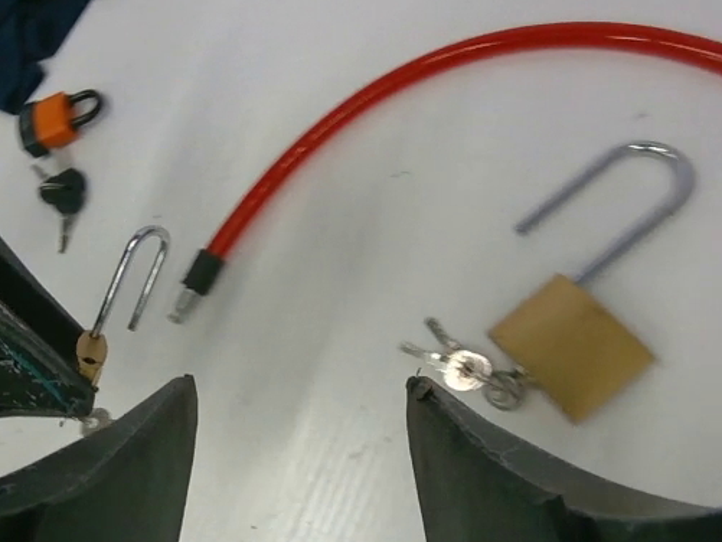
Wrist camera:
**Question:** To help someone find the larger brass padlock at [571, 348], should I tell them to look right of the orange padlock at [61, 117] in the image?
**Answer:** yes

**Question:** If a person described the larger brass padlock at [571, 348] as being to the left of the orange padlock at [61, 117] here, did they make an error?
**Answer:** yes

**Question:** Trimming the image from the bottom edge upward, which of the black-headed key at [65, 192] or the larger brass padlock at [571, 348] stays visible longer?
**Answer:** the black-headed key

